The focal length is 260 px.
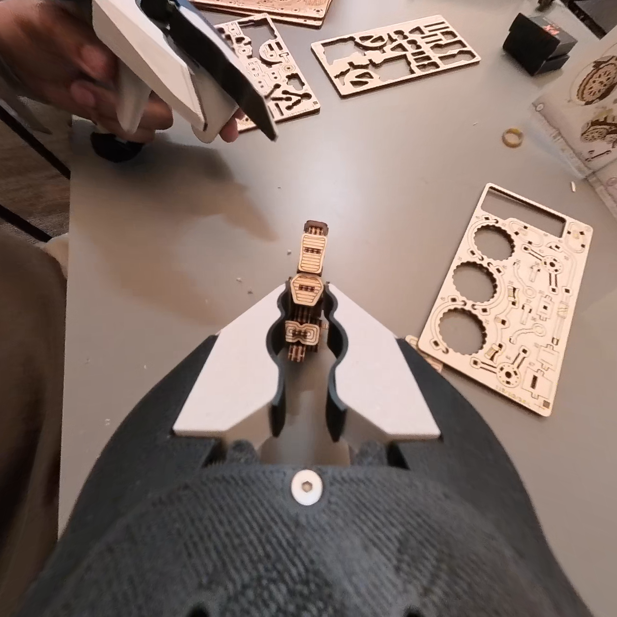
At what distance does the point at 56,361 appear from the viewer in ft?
0.588

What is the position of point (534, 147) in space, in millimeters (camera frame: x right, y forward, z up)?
(212, 243, 151)

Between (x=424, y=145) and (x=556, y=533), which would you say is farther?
(x=424, y=145)

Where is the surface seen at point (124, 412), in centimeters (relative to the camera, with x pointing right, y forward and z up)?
(-11.8, 16.5, -6.6)

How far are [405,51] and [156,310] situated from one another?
0.368 m

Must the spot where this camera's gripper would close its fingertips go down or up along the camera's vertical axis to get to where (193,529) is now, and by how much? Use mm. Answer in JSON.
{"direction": "down", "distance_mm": 52}

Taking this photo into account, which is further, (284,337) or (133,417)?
(284,337)

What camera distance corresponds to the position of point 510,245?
0.208 meters

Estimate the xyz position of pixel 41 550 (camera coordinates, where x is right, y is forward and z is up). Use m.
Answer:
(-0.148, 0.144, -0.135)

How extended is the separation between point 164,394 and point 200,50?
8.47 inches

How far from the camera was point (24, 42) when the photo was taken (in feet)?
0.534

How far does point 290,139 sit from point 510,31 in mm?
273

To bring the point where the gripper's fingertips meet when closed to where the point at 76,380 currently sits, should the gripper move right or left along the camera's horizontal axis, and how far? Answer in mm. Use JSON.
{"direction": "left", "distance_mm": 154}

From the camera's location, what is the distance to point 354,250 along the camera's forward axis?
0.206 meters

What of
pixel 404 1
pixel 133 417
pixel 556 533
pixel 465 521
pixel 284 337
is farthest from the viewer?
pixel 404 1

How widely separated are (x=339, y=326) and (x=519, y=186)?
9.65 inches

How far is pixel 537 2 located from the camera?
32.4cm

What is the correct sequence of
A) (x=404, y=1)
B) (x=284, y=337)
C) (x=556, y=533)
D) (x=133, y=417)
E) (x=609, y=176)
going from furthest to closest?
(x=404, y=1), (x=609, y=176), (x=556, y=533), (x=284, y=337), (x=133, y=417)

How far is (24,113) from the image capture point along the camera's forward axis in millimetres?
217

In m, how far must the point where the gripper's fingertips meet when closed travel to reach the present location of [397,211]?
0.121

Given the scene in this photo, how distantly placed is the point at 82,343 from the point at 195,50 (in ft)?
0.688

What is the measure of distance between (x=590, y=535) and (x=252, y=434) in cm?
21.3

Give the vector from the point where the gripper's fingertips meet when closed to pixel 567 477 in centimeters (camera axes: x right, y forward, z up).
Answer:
(15.5, 0.3, -11.6)

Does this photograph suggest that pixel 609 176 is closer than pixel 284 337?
No

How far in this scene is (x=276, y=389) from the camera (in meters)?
0.074

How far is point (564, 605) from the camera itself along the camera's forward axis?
4.0 cm

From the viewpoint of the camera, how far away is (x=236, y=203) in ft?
0.723
